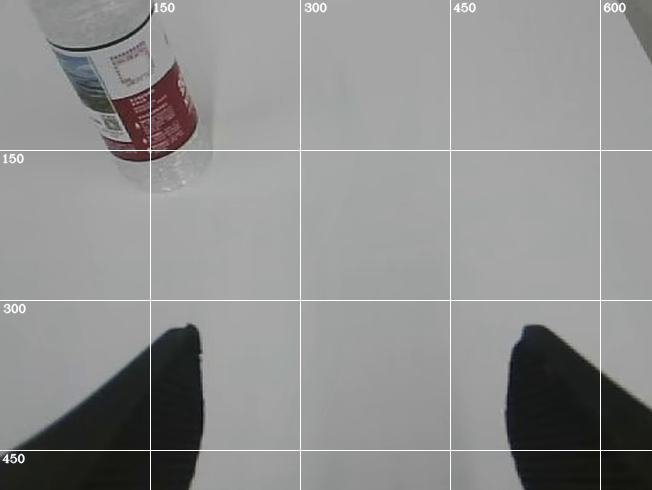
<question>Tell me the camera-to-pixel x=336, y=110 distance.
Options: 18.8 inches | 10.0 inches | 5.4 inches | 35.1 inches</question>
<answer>18.8 inches</answer>
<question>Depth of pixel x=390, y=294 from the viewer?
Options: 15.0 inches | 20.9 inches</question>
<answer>15.0 inches</answer>
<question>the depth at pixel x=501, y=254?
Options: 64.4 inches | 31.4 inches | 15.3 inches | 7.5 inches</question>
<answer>15.3 inches</answer>
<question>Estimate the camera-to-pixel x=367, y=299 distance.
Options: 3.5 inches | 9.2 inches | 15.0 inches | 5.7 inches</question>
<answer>15.0 inches</answer>
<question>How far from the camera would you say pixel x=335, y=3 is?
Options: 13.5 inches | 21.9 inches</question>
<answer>21.9 inches</answer>
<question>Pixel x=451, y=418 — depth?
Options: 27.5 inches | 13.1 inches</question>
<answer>13.1 inches</answer>
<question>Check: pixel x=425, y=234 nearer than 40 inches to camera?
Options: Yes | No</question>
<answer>Yes</answer>
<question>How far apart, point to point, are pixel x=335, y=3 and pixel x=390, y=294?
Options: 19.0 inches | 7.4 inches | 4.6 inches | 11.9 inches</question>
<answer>11.9 inches</answer>
